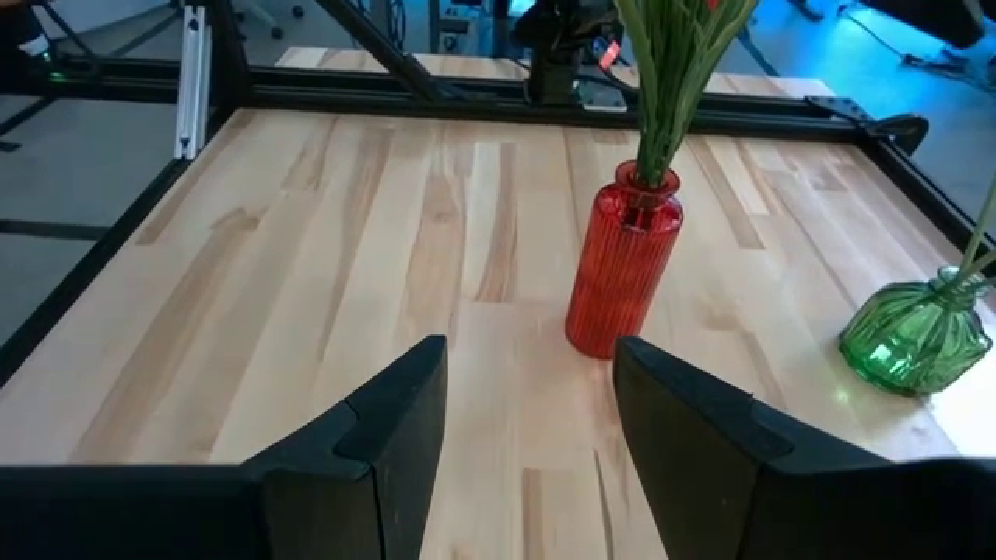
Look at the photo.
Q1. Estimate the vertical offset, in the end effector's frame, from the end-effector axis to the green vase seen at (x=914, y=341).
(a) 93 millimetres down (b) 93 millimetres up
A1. a

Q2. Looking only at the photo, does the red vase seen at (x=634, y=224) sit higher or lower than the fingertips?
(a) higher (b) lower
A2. a

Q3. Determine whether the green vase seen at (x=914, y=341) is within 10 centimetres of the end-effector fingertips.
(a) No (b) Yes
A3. a

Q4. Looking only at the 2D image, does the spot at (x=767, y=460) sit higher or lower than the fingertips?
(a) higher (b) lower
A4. b

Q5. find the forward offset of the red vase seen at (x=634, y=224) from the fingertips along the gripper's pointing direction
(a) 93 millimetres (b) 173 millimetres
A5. b

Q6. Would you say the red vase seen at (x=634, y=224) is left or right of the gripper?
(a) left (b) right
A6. b

